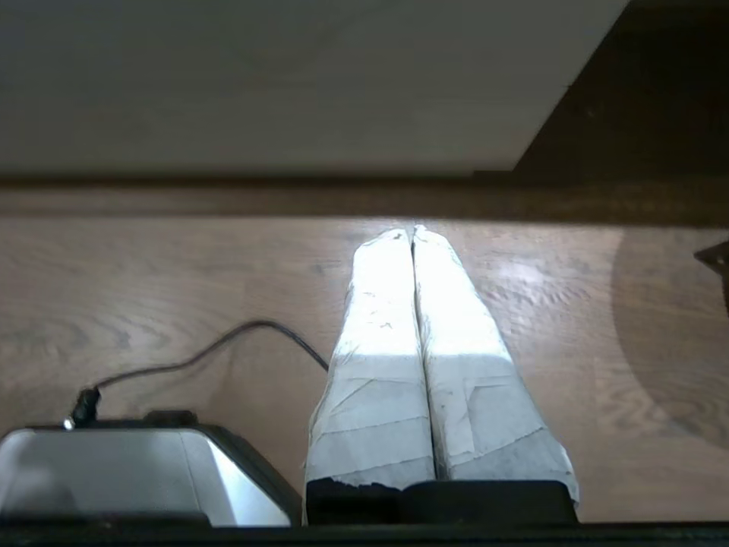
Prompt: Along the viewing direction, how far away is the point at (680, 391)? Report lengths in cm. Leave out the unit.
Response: 80.8

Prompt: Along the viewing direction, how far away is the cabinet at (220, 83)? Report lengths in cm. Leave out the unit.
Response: 55.6

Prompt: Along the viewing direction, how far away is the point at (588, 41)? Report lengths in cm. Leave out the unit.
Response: 46.9

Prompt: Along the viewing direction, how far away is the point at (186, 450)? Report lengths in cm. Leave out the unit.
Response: 57.2

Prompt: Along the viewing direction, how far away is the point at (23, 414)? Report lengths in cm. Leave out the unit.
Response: 83.4

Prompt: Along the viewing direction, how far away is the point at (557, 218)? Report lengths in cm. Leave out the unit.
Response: 86.6

